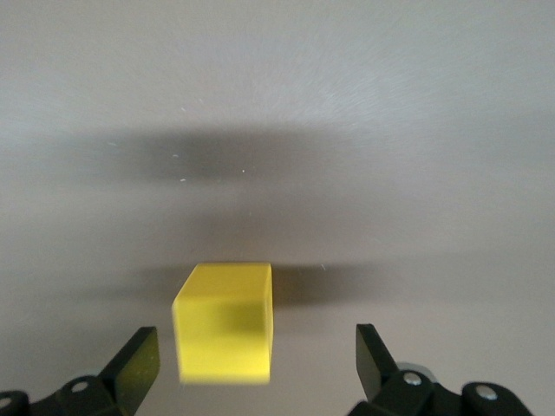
What distance is the spot at (42, 290) from the camera at?
(A) 2.6 in
(B) 4.9 in
(C) 9.2 in
Answer: C
Tell me the distance from the viewpoint to the block at (224, 322).
(A) 13.5 in
(B) 3.8 in
(C) 7.1 in
(D) 25.4 in
Answer: C
Please report the distance between the lens and the spot at (430, 348).
(A) 9.1 in
(B) 14.3 in
Answer: A
